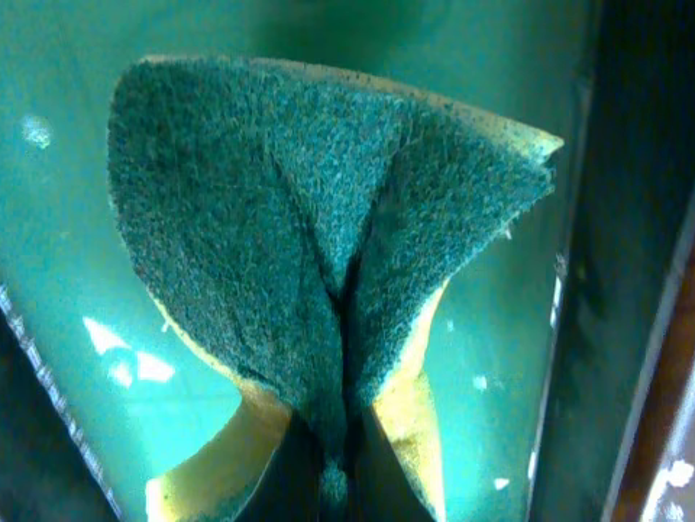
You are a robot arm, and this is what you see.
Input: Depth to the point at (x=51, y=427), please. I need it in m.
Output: 0.169 m
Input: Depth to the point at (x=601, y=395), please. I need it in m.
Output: 0.129 m
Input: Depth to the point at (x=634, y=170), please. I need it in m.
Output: 0.109 m
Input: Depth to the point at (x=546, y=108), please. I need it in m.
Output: 0.119 m
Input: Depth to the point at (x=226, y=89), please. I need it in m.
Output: 0.075 m
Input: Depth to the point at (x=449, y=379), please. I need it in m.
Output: 0.162 m
